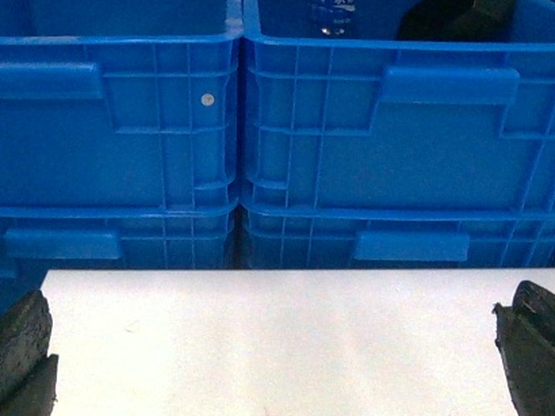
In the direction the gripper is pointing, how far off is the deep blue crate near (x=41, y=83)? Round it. Approx. 0.32 meters
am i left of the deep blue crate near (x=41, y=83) No
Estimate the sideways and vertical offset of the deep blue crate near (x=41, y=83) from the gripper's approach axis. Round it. Left by 0.15 meters, down by 0.07 meters
